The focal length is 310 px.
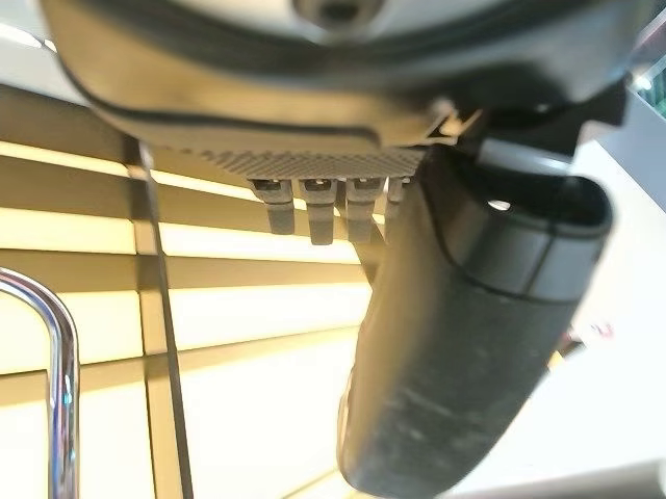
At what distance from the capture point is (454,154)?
6.0 centimetres

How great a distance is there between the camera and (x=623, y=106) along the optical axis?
5.3 cm

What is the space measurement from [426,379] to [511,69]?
6.5cm

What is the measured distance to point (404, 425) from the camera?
88mm

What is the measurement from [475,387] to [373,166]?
0.058m

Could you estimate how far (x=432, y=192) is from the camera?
60 mm

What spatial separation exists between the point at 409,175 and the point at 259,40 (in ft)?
0.154

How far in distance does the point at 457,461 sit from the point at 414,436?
0.014m

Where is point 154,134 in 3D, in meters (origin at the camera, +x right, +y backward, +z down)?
(-0.037, -0.061, -0.025)

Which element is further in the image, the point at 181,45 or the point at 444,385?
the point at 444,385

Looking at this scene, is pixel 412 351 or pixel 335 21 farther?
pixel 412 351

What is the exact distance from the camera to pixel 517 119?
0.053 metres

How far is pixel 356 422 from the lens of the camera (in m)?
0.103

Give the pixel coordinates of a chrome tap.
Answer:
(56, 352)

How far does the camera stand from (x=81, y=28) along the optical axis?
0.140 ft

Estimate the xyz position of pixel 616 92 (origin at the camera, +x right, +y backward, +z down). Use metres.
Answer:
(0.043, -0.049, -0.027)

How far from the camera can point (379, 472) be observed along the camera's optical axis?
0.104 meters

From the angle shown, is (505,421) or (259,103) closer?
(259,103)
